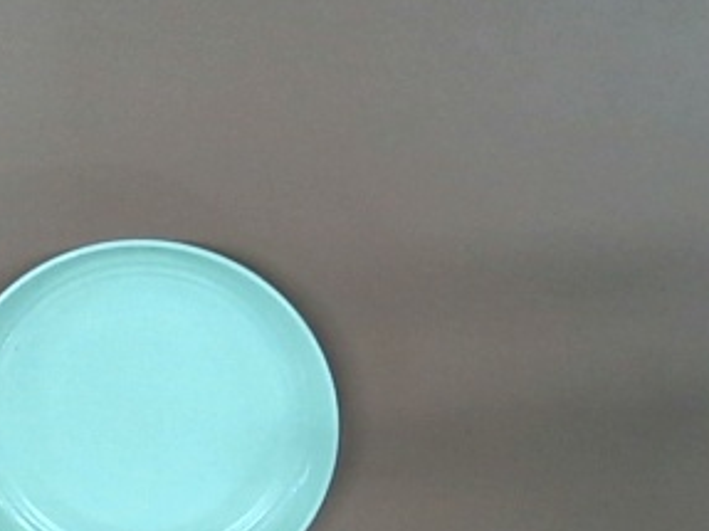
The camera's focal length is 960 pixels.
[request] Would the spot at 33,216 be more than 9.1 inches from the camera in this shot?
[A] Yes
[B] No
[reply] A
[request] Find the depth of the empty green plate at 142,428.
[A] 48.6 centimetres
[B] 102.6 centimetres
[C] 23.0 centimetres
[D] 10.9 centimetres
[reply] A
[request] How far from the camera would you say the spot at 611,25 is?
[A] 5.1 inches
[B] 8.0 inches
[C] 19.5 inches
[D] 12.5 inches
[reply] C
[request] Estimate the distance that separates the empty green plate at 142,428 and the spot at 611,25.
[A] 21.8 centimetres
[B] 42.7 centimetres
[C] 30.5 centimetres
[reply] C
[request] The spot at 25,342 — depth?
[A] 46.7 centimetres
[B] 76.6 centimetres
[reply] A
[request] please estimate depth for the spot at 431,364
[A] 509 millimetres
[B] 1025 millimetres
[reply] A
